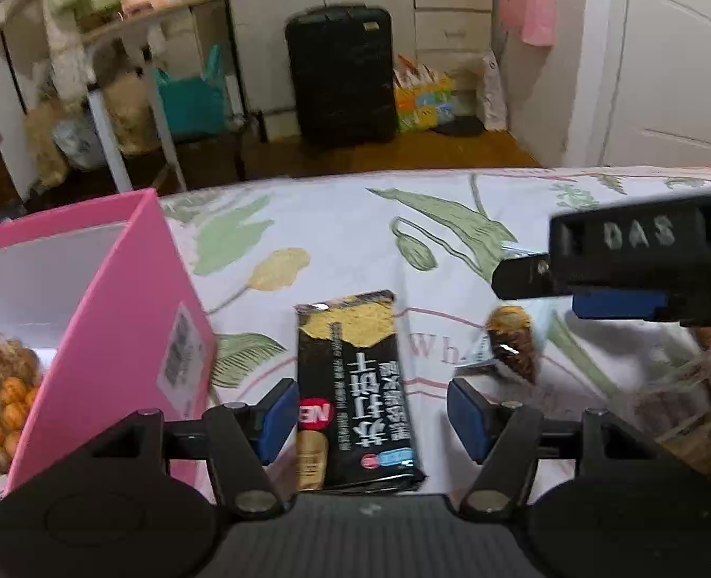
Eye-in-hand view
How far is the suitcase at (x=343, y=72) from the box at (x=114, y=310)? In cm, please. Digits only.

130.4

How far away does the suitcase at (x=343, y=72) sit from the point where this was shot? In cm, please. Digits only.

119.5

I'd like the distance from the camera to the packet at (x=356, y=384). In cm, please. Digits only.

18.4

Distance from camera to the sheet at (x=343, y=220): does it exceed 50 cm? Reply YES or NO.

NO.

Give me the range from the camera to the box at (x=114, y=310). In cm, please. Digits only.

11.9

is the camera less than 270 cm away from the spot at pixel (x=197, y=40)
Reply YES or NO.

YES.

